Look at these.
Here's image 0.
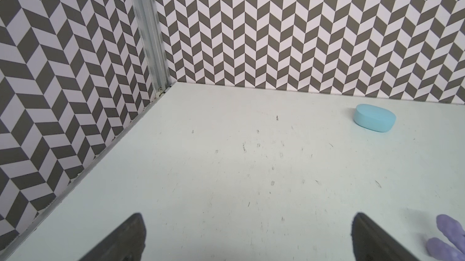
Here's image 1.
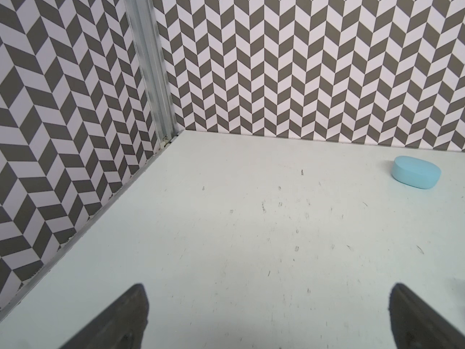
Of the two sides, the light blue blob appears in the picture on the right.
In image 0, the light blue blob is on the right.
